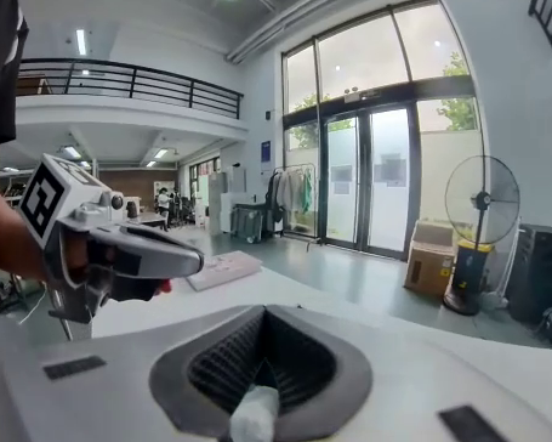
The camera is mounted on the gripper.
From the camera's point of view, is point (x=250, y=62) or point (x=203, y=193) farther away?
I think point (x=203, y=193).
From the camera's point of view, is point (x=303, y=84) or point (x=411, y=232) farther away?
I think point (x=303, y=84).
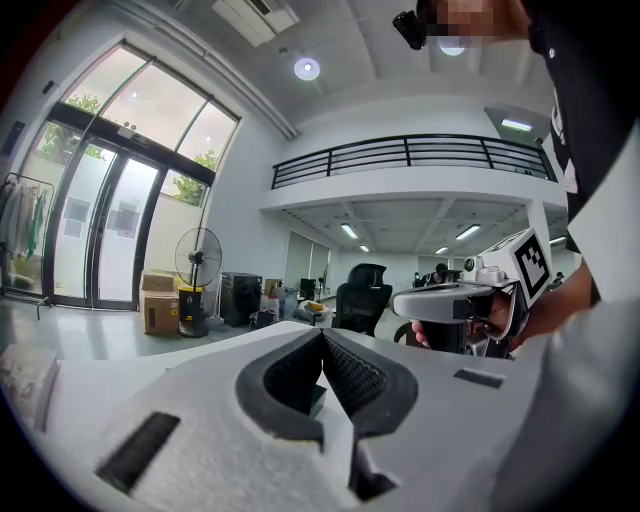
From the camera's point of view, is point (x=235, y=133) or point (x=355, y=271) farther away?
I think point (x=235, y=133).
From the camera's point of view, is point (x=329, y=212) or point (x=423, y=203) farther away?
I think point (x=329, y=212).
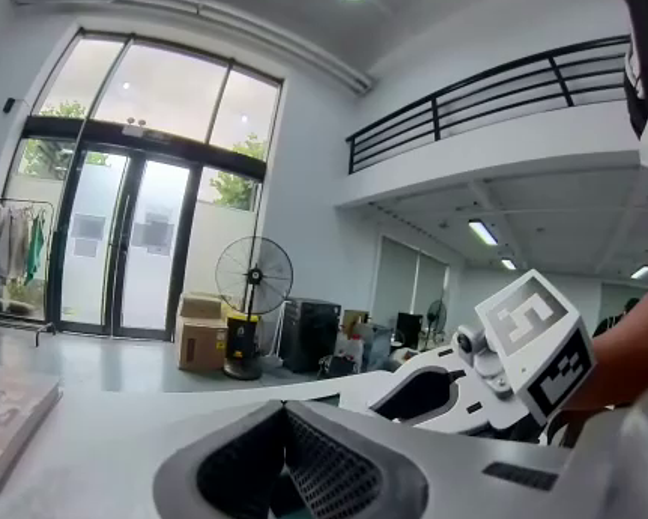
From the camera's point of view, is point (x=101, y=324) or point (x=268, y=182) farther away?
I think point (x=268, y=182).
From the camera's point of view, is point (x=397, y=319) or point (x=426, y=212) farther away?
I think point (x=397, y=319).
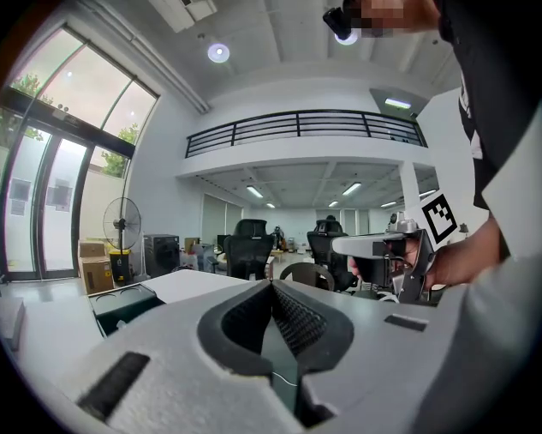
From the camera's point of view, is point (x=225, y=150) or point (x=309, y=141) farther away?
I think point (x=225, y=150).
